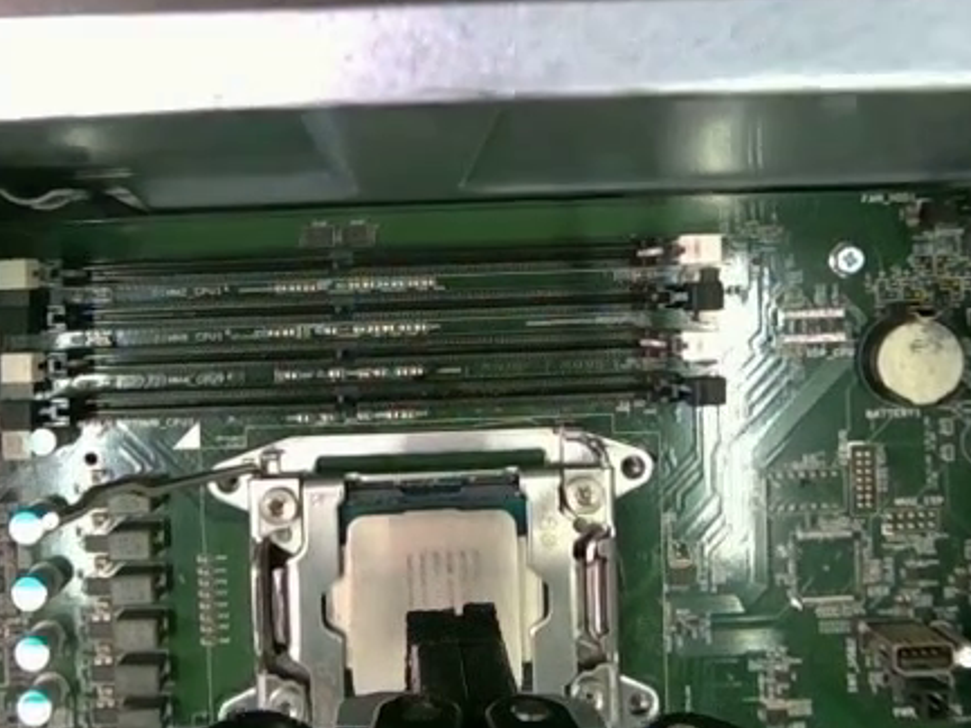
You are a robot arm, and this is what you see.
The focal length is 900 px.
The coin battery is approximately 23 mm in width.
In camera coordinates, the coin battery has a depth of 202 mm.
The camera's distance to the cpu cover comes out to 205 mm.
